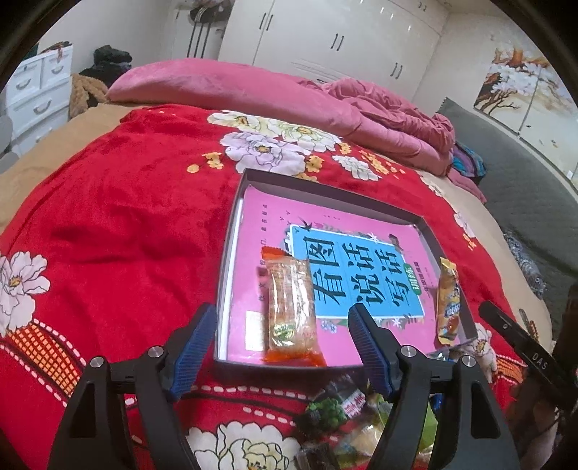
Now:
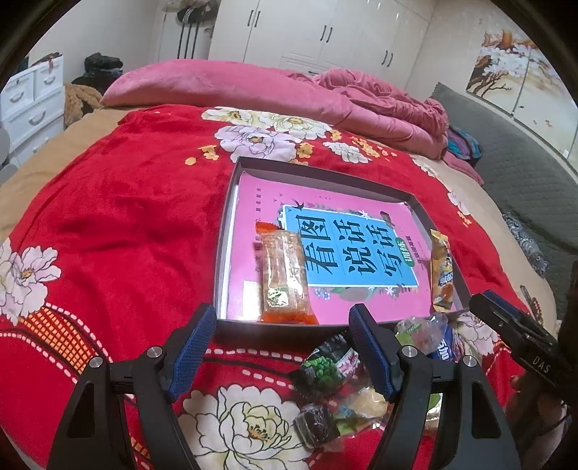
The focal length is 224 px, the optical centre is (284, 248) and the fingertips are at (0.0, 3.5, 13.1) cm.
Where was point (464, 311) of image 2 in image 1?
[467, 343]
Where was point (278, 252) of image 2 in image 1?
[286, 283]
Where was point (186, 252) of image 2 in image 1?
[185, 275]
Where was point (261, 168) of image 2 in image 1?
[268, 182]
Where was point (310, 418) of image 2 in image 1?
[312, 457]
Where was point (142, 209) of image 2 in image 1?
[138, 222]
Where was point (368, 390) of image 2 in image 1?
[372, 429]
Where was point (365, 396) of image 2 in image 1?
[367, 435]
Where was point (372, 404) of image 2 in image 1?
[375, 442]
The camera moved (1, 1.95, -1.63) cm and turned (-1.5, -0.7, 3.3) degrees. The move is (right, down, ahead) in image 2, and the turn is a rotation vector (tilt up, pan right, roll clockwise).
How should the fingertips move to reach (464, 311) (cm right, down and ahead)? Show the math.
Match in image 1: (467, 343)
Lens distortion: too large to triangulate
Depth by eye ~ 19.8 cm
Right of the camera ~ 21.7 cm
Down from the camera ~ 7.7 cm
Offset = (right, down, depth) - fingertips = (21.7, 7.7, 19.8) - (0.0, 3.5, 13.1) = (21.7, 4.2, 6.7) cm
Between the fingers? no
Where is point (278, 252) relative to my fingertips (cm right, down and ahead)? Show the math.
Match in image 1: (286, 283)
Lens distortion: small
Without the rotation = (286, 283) rotated by (1.5, 0.7, -3.3) degrees = (291, 277)
Shift in y = 277 - 252 = 25 px
Pixels from centre = 277 - 248 = 29 px
Depth = (focal length * move down - pixels from centre * move ahead) / shift = (224 * 1.95 - 29 * (-1.63)) / 25 = (436.8 - (-47.27)) / 25 = 484.07 / 25 = 19.4 cm
Right of the camera = (x - centre x) * depth / focal length = (278 - 284) * 19.4 / 224 = -0.5 cm
Down from the camera = (y - centre y) * depth / focal length = (252 - 248) * 19.4 / 224 = 0.3 cm
Offset = (right, down, depth) - fingertips = (-0.5, 0.3, 19.4) - (0.0, 3.5, 13.1) = (-0.5, -3.2, 6.3) cm
Between the fingers? no
